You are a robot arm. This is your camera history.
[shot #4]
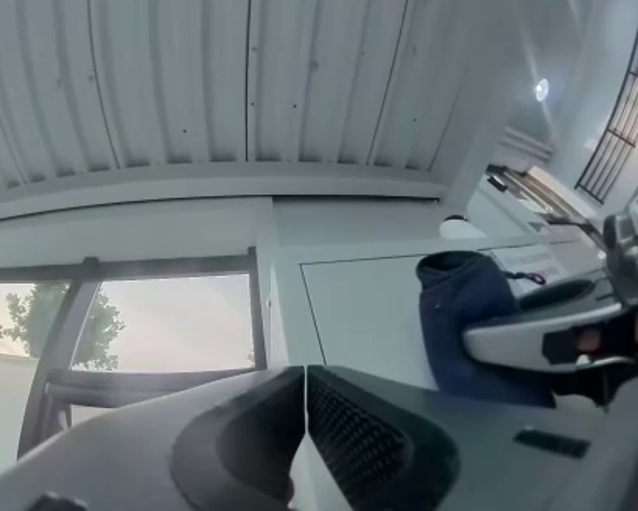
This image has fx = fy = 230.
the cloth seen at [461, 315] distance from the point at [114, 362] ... 119.1 cm
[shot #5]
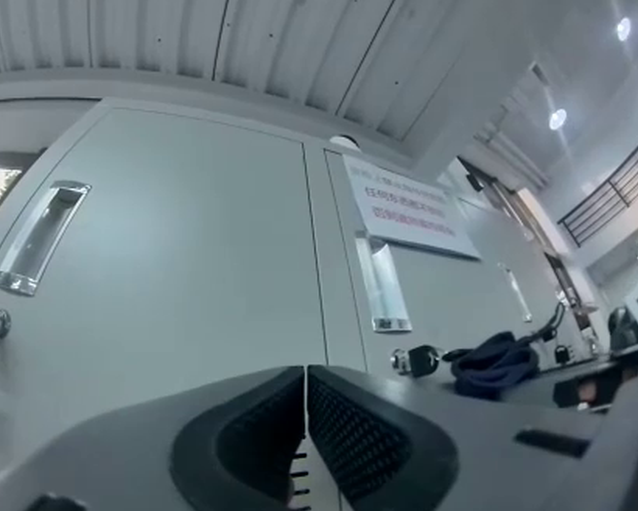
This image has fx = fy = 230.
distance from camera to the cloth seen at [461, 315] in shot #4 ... 15.0 cm
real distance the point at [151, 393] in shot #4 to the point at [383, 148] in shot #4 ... 166.5 cm
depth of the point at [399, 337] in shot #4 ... 21.9 cm
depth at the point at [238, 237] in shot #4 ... 117.3 cm
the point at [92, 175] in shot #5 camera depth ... 15.3 cm
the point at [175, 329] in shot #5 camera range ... 12.7 cm
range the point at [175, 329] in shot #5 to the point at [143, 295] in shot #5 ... 3.2 cm
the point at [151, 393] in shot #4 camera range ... 66.1 cm
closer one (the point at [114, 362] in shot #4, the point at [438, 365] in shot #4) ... the point at [438, 365] in shot #4
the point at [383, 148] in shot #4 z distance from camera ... 134.5 cm
